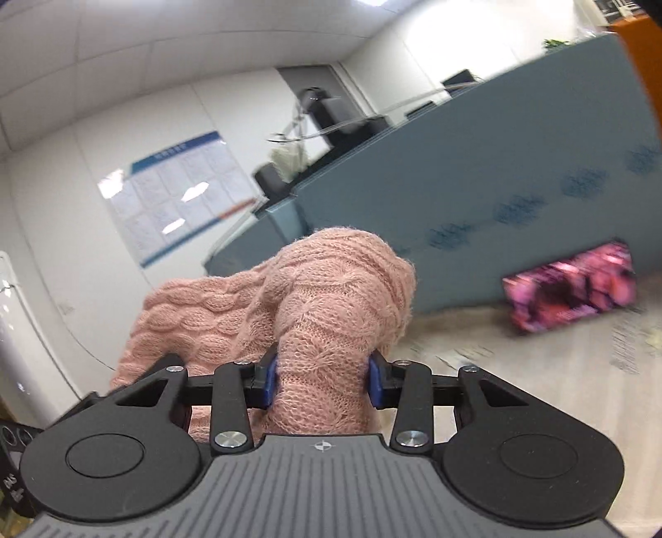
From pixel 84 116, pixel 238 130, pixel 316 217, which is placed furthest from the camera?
pixel 238 130

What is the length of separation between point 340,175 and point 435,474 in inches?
14.64

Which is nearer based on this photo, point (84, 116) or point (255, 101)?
point (84, 116)

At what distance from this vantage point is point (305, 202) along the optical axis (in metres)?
0.429

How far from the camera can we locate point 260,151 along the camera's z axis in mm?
2777

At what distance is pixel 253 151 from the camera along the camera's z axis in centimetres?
273.8

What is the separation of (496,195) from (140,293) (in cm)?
227.6

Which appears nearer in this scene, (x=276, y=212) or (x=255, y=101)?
(x=276, y=212)

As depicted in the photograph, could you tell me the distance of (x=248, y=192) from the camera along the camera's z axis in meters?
2.652

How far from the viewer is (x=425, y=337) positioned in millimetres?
400

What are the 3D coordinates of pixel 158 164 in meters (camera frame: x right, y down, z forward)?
(-1.333, -0.914, 2.180)

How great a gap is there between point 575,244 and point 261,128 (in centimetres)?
306.5

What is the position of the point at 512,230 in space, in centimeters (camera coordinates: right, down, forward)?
(21.4, -5.1, 29.9)

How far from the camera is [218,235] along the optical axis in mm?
2443

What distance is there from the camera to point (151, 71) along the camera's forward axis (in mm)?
1882

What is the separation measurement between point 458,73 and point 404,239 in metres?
3.436

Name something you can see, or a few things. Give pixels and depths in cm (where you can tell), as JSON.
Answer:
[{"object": "grey-blue partition", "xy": [497, 186], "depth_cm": 28.6}, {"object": "pink patterned box", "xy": [570, 288], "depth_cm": 26.6}, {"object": "light tabletop", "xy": [537, 393]}, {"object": "pink cable-knit sweater", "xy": [314, 306]}]

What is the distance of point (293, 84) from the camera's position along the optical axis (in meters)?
3.194
